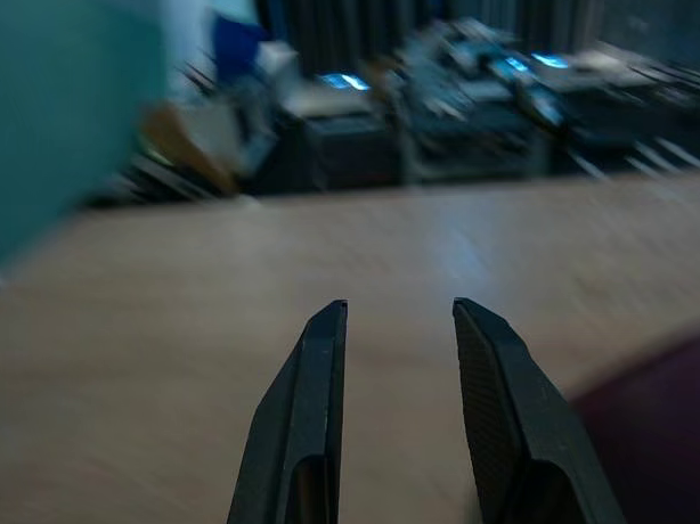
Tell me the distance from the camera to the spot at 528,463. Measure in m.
Approximately 0.07m.
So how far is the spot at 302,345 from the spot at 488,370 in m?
The distance is about 0.03m.
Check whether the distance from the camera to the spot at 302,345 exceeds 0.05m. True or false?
true
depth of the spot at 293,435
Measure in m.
Looks like 0.07m.
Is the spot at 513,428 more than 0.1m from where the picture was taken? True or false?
false
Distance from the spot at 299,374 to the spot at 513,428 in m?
The distance is about 0.03m.
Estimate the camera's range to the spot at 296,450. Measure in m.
Depth: 0.07m.
